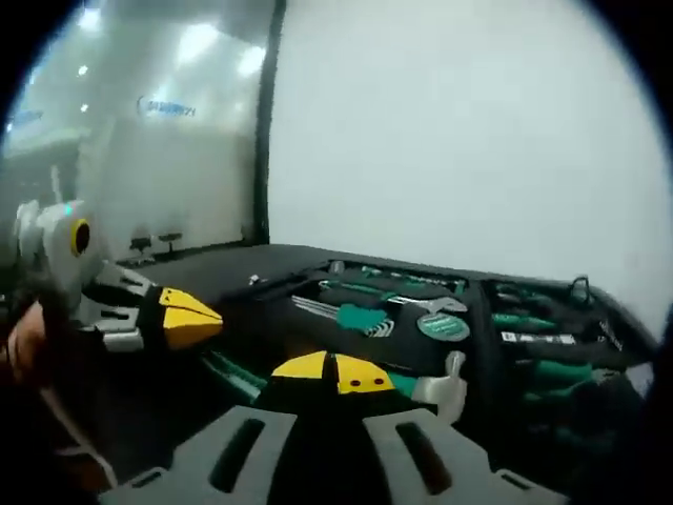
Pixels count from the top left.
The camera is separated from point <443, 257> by 55.5 centimetres.
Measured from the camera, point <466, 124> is 44.5 centimetres away.
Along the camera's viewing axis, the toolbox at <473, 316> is 20.6 centimetres out.
